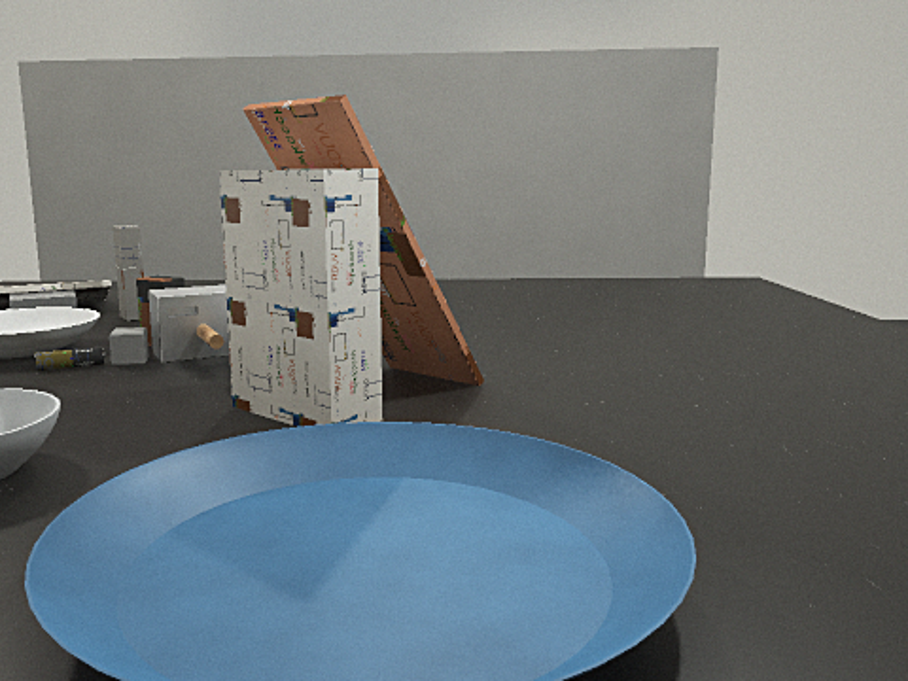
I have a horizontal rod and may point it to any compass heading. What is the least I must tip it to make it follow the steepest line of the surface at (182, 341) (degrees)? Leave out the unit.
90
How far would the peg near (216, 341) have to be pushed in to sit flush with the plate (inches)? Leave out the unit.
2
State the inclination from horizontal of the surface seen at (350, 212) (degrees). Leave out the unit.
90
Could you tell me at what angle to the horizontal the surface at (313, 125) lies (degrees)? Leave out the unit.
56
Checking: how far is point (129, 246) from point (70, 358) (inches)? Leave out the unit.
9
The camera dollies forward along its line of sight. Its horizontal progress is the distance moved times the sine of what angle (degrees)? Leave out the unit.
78
